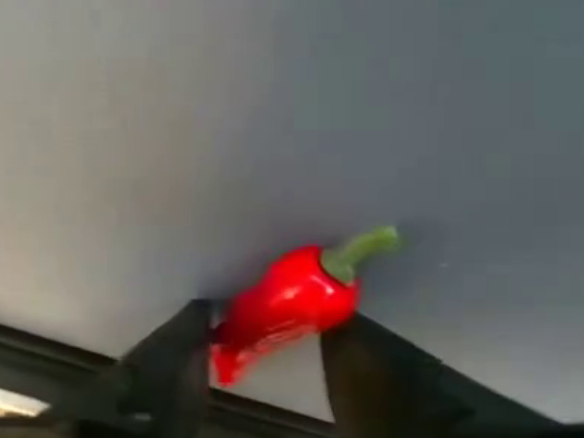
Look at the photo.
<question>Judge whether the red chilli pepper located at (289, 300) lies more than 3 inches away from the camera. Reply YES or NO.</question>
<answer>YES</answer>
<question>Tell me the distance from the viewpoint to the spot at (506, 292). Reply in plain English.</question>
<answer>From where the picture was taken, the spot at (506, 292) is about 4.1 inches away.</answer>
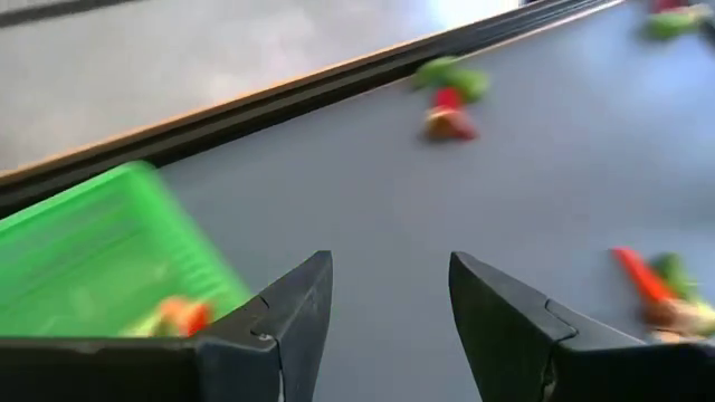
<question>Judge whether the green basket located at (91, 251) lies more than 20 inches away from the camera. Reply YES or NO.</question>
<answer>NO</answer>
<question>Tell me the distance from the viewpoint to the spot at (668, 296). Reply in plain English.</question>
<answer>From where the picture was taken, the spot at (668, 296) is about 11.2 inches away.</answer>
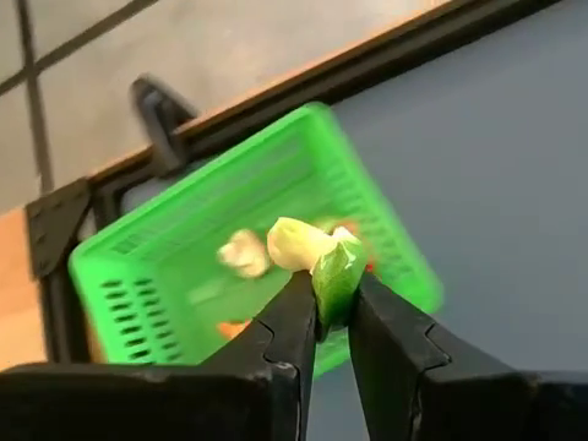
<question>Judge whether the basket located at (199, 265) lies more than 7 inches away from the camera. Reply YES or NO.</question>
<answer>YES</answer>
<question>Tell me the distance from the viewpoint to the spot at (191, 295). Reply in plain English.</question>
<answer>From where the picture was taken, the spot at (191, 295) is about 10.1 inches away.</answer>
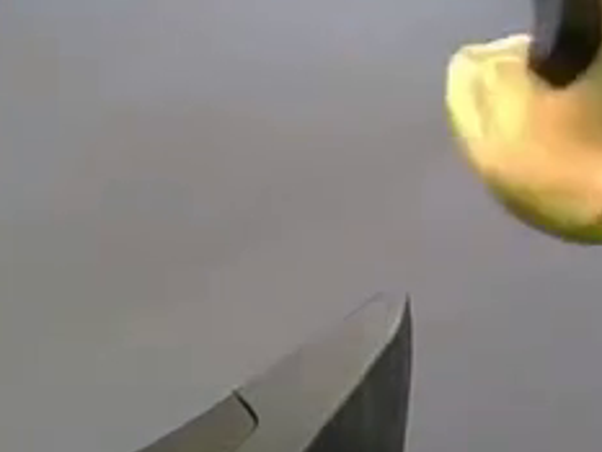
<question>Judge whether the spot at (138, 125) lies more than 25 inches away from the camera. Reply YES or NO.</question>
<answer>NO</answer>
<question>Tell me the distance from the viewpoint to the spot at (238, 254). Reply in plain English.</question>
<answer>From where the picture was taken, the spot at (238, 254) is about 14.6 inches away.</answer>
